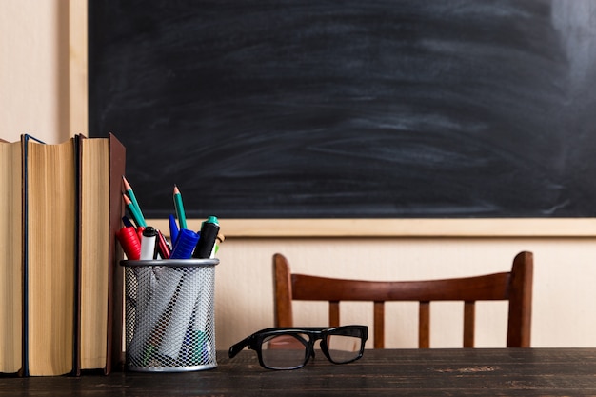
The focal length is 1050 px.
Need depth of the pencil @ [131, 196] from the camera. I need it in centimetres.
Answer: Approximately 96.7 cm.
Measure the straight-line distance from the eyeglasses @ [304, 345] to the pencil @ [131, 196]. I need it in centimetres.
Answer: Approximately 21.0 cm.
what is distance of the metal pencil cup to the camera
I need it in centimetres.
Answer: Approximately 91.3 cm.
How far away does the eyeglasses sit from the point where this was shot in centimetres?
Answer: Approximately 97.3 cm.
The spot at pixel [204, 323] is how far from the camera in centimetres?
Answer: Approximately 93.5 cm.
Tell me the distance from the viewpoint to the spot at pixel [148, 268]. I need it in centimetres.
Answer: Approximately 92.3 cm.
